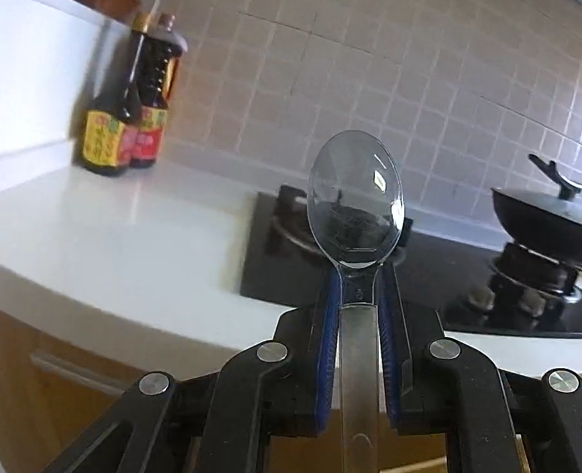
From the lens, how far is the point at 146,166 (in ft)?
2.27

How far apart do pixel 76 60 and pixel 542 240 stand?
0.85 metres

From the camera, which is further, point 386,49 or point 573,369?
point 386,49

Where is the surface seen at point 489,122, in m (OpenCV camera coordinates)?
(0.485, -0.276, 0.827)

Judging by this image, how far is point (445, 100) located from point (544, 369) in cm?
66.9

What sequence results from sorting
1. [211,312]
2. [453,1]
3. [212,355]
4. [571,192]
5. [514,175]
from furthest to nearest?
[514,175], [453,1], [571,192], [211,312], [212,355]

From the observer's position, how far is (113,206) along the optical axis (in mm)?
479

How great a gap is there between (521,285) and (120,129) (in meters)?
0.74

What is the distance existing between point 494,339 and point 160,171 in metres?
0.63

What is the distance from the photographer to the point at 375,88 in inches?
31.29

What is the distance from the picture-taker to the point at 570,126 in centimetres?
83.3

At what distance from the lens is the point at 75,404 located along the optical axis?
1.096 feet

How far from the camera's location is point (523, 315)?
0.48m

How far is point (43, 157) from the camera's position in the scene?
0.48 meters

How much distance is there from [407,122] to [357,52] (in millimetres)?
197

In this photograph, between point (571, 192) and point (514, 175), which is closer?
point (571, 192)

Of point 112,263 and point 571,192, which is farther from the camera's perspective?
point 571,192

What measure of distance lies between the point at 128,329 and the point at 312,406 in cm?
26.1

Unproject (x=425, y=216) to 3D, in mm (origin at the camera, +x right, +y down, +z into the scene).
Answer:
(321, -44, 887)

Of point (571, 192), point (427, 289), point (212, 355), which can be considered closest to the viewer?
point (212, 355)

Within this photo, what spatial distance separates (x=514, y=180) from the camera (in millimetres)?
880

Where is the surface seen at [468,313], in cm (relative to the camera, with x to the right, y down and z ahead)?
(22.3, 10.5, 45.3)

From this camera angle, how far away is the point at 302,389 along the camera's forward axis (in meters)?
0.08
